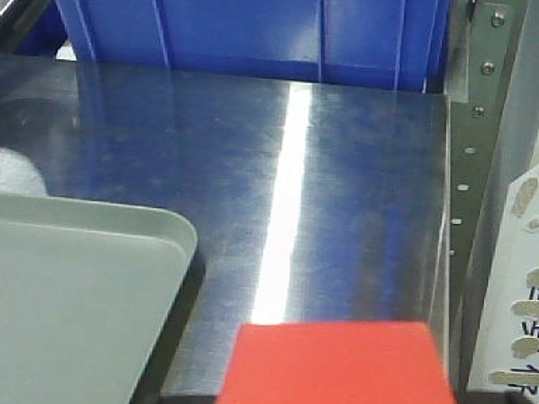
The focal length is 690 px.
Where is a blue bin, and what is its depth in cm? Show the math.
Position in the image: (308, 9)
Opposite edges: (62, 14), (446, 14)
Size in the image = 446 - 62 = 384 px
True size ~ 31.7 cm
Depth = focal length * true size / size in the image = 690 * 31.7 / 384 = 57.0 cm
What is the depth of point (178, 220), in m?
0.411
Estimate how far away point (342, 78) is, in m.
0.592
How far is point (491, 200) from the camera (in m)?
0.886
